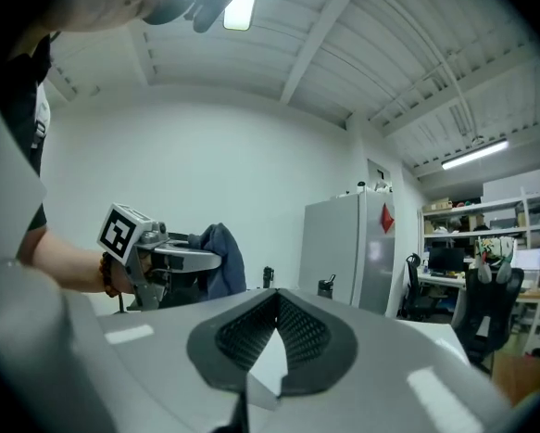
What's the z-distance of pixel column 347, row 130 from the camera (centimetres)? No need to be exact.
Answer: 155 centimetres
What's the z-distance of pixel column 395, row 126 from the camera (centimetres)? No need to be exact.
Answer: 129 centimetres
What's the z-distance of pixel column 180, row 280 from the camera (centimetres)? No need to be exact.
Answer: 20 centimetres
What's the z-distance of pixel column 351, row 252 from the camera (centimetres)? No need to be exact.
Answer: 69 centimetres
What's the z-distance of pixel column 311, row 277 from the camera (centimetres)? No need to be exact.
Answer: 94 centimetres
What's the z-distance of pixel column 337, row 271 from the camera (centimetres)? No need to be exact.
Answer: 75 centimetres
